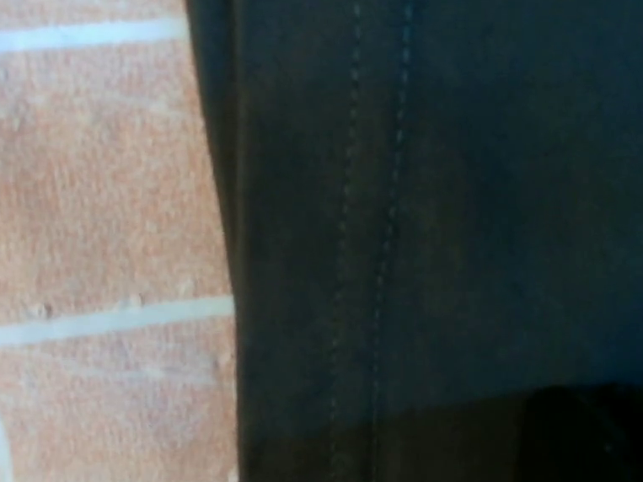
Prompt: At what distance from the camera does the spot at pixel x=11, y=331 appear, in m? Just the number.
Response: 0.107

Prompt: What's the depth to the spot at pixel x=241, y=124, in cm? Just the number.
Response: 9.9

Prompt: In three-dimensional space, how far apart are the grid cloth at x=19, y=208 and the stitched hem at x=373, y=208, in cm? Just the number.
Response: 4.7

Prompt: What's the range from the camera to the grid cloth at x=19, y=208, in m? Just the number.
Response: 0.101

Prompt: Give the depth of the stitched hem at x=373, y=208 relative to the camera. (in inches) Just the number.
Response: 4.0

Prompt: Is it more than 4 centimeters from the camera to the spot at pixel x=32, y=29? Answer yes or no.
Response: Yes.

